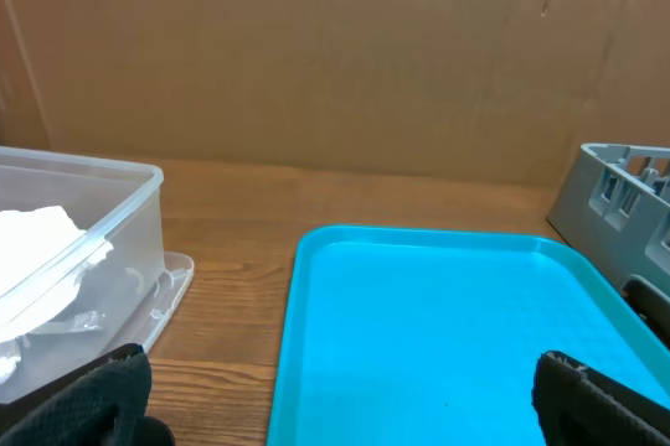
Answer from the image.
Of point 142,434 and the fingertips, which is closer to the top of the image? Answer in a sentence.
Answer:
The fingertips are closer to the top edge than point 142,434.
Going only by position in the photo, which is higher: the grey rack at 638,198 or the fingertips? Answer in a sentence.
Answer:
In the photo, the grey rack at 638,198 appears higher than the fingertips.
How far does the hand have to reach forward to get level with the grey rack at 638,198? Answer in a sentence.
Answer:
The grey rack at 638,198 is 0.284 metres ahead.
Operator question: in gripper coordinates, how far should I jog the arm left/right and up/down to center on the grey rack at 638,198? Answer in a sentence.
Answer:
Move the gripper 0.283 metres right and 0.075 metres down.
